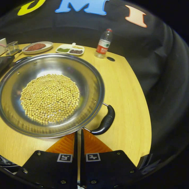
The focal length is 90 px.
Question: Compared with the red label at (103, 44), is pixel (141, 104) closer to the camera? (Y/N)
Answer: Y.

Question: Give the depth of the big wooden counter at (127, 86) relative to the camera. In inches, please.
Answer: Around 13.8 inches.

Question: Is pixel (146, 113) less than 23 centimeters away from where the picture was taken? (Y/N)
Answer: N.

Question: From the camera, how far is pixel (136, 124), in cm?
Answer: Around 23.7 centimeters.

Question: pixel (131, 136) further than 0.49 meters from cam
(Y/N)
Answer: N.

